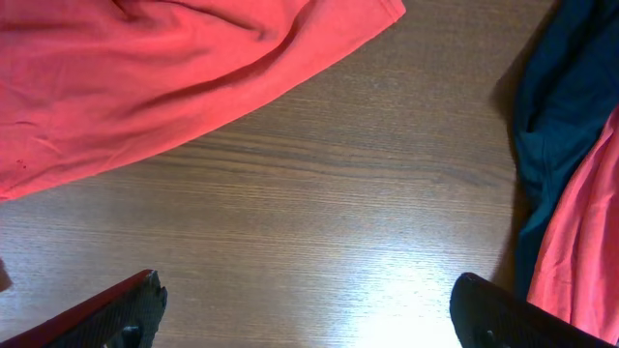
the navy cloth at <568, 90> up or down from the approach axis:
Up.
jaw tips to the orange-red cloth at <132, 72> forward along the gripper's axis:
22.0cm.
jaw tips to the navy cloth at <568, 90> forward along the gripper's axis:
22.3cm.
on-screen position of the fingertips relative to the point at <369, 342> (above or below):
Above.
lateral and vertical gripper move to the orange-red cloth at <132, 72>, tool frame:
Left by 15.9cm, then up by 3.7cm.
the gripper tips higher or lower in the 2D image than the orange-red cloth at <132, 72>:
Lower.
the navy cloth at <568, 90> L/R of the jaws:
Right.
